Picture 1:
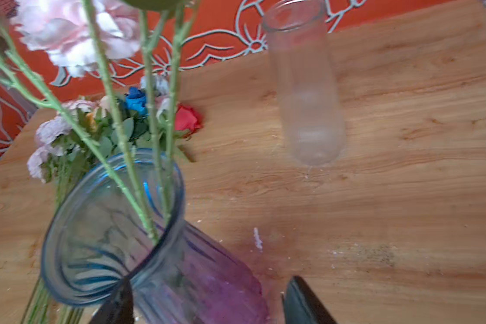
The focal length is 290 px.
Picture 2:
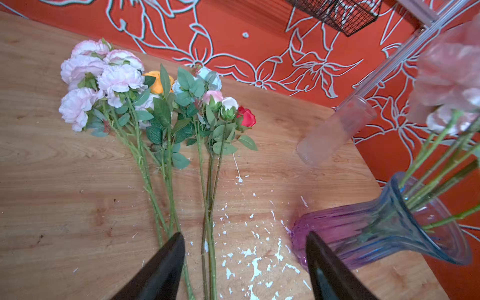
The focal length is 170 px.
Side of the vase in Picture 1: left.
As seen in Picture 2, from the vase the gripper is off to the left.
